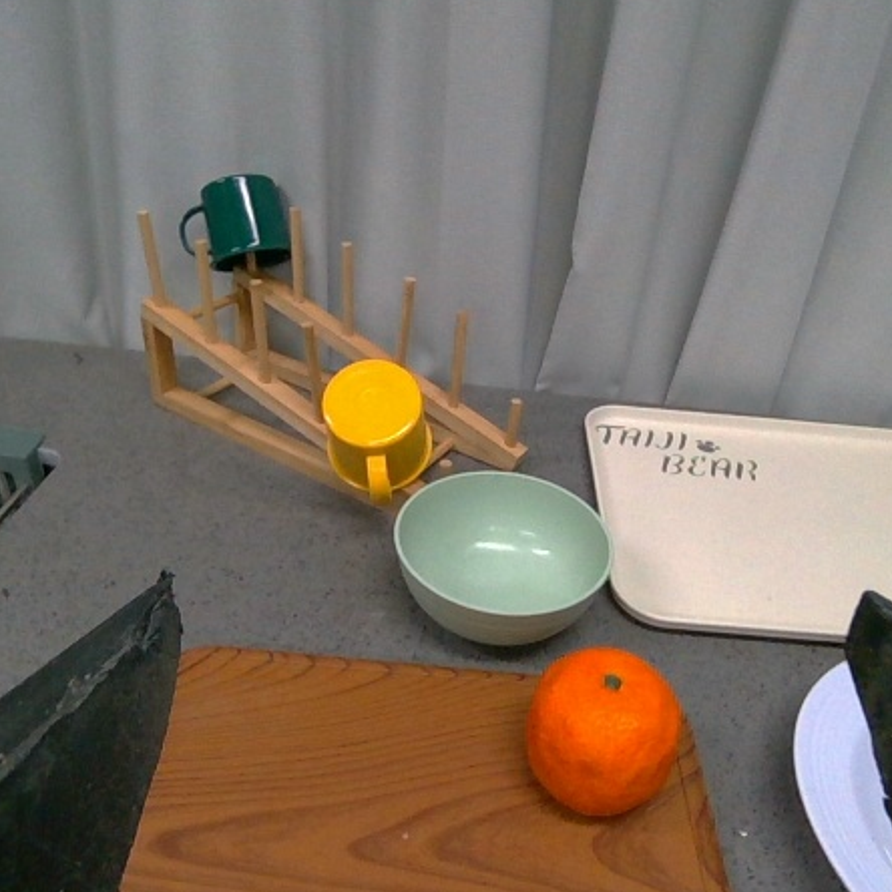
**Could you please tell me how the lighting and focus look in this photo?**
Evenly lit, slightly soft focus

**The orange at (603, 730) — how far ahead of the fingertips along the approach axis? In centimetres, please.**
17.4 centimetres

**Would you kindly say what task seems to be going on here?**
Possibly picking up or arranging tabletop items

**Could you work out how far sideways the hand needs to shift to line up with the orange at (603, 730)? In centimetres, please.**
6.7 centimetres to the right

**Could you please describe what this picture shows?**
Dark gripper fingers frame a grey surface holding an orange fruit on a wooden board, a pale green bowl, a cream tray, part of a white plate, and a wooden rack with a green mug and a yellow mug, in front of a grey curtain.

